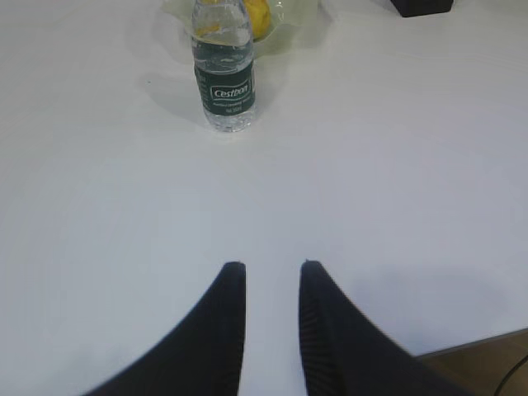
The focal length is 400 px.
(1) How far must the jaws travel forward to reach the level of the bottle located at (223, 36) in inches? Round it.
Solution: 11 inches.
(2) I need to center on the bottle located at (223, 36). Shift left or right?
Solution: Left.
